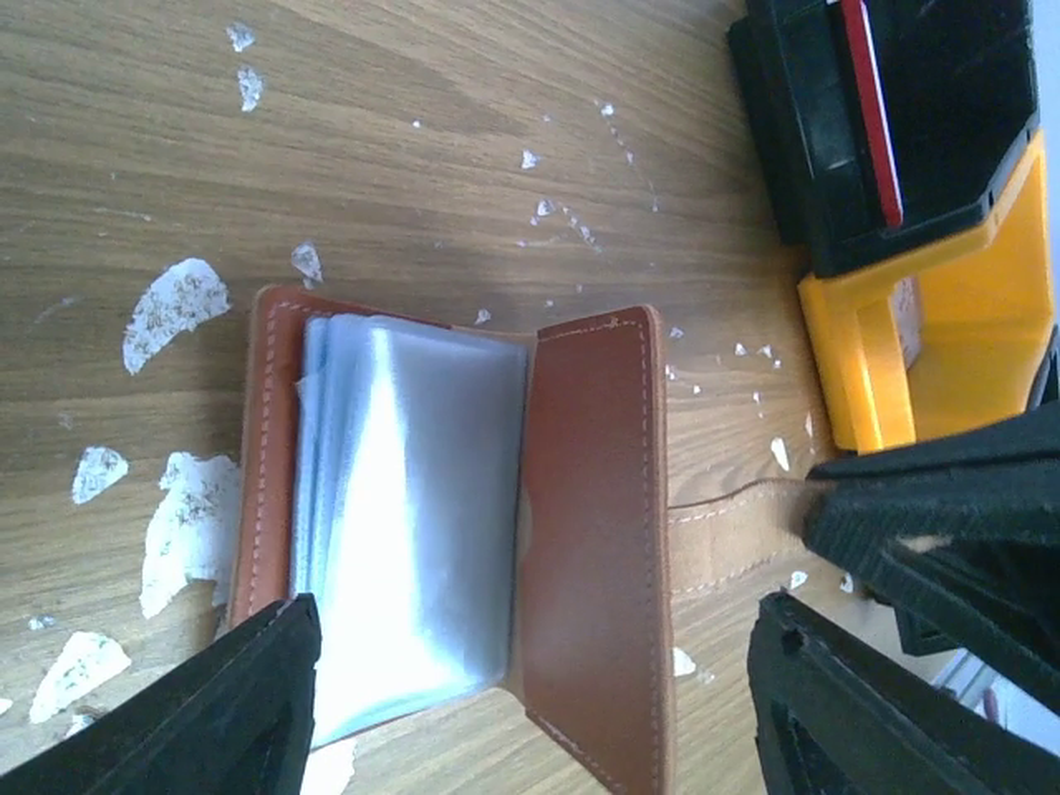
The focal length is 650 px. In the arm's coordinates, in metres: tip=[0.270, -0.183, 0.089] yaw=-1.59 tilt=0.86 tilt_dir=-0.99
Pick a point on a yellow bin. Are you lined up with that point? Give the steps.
Yellow bin: at (929, 338)
Going straight down, the gripper lands at: (347, 569)
Offset right in the picture ~ 0.409 m
Offset up in the picture ~ 0.073 m
Picture right, in the arm's axes = (cos(yaw), sin(yaw)) = (cos(-1.59), sin(-1.59)) = (-0.019, -1.000)
Picture up, in the arm's axes = (-sin(yaw), cos(yaw)) = (1.000, -0.019)
Move = offset right * picture right + offset up * picture up = 0.409 * (-0.019, -1.000) + 0.073 * (1.000, -0.019) = (0.065, -0.410) m
Target = tip + move = (0.270, -0.183) + (0.065, -0.410) = (0.335, -0.593) m
Length of the move = sqrt(0.065**2 + (-0.410)**2) = 0.415 m
Lined up (within 0.02 m)? 0.415 >= 0.02, so no
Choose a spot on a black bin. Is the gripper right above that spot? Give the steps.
Black bin: at (954, 58)
Going straight down, the gripper lands at: (347, 569)
Offset right in the picture ~ 0.345 m
Offset up in the picture ~ 0.219 m
Picture right, in the arm's axes = (cos(yaw), sin(yaw)) = (cos(-1.59), sin(-1.59)) = (-0.019, -1.000)
Picture up, in the arm's axes = (-sin(yaw), cos(yaw)) = (1.000, -0.019)
Move = offset right * picture right + offset up * picture up = 0.345 * (-0.019, -1.000) + 0.219 * (1.000, -0.019) = (0.212, -0.349) m
Target = tip + move = (0.270, -0.183) + (0.212, -0.349) = (0.482, -0.532) m
Length of the move = sqrt(0.212**2 + (-0.349)**2) = 0.408 m
Lined up (within 0.02 m)? 0.408 >= 0.02, so no
